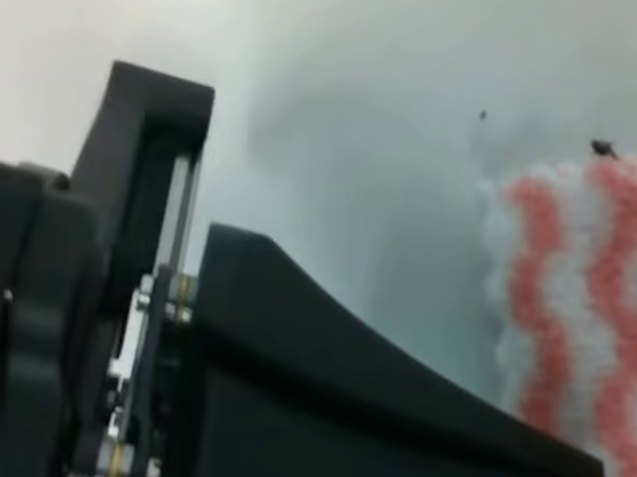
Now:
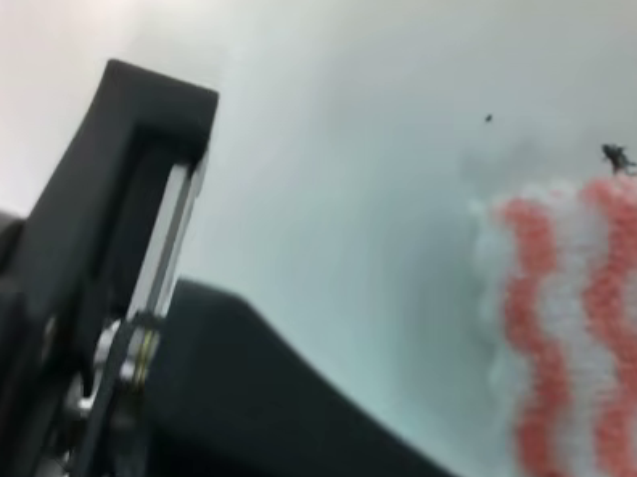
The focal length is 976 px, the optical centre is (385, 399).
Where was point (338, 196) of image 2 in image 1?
[345, 181]
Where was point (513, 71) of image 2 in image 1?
[512, 64]
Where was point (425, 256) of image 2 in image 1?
[427, 238]
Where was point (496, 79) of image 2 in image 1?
[495, 71]
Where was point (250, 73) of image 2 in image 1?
[262, 64]
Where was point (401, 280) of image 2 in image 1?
[404, 261]
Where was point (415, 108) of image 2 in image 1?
[419, 98]
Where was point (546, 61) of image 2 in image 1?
[543, 55]
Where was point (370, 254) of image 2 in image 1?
[375, 236]
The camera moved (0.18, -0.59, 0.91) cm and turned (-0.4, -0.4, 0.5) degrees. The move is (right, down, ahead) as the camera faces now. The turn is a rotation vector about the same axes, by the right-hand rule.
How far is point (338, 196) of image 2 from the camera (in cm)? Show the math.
Match in image 1: (345, 181)
Lens distortion: small
Without the rotation = (345, 181) rotated by (0.4, 0.4, -0.5) degrees = (350, 174)
Disparity in y = 174 - 196 = -22 px
Pixels from centre = 174 - 399 = -225 px
Depth = (focal length * move down - pixels from centre * move ahead) / disparity = (976 * (-0.59) - (-225) * 0.91) / (-22) = (-575.84 - (-204.75)) / (-22) = -371.09 / (-22) = 16.9 cm
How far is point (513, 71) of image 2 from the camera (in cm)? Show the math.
Match in image 1: (512, 64)
Lens distortion: small
Without the rotation = (512, 64) rotated by (0.4, 0.4, -0.5) degrees = (516, 55)
Disparity in y = 55 - 71 = -16 px
Pixels from centre = 55 - 399 = -344 px
Depth = (focal length * move down - pixels from centre * move ahead) / disparity = (976 * (-0.59) - (-344) * 0.91) / (-16) = (-575.84 - (-313.04)) / (-16) = -262.8 / (-16) = 16.4 cm
